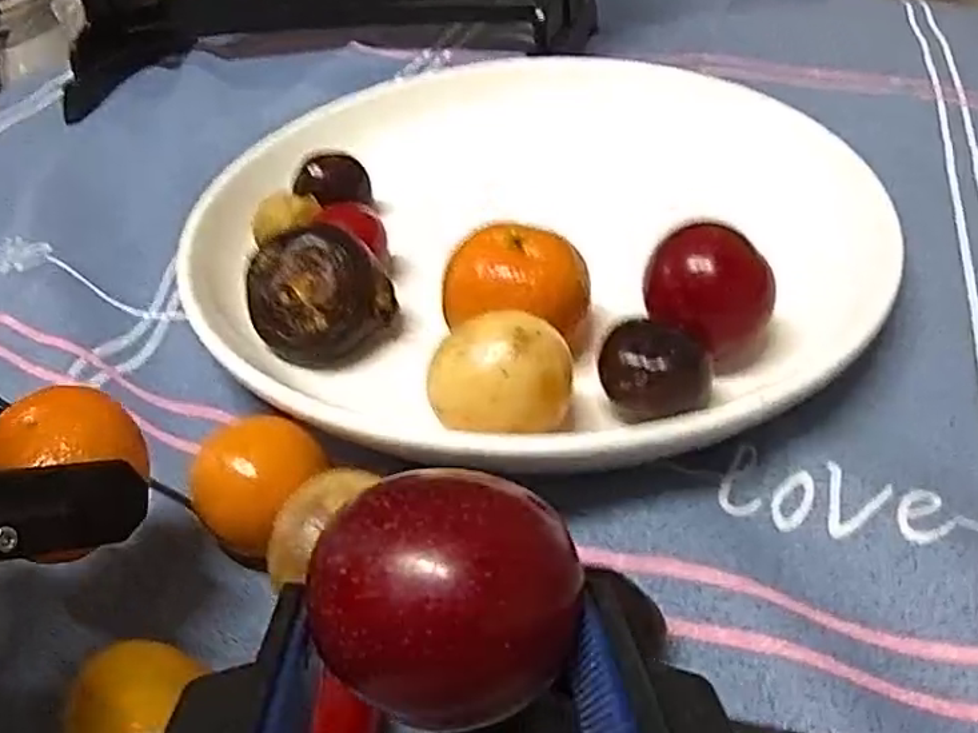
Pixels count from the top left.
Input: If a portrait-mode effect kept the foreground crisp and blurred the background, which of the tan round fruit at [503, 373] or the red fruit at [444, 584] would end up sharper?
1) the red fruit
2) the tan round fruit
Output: 1
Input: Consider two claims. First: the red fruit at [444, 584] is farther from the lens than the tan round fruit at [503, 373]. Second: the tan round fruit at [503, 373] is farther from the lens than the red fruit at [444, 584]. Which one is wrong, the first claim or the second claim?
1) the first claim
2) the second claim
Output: 1
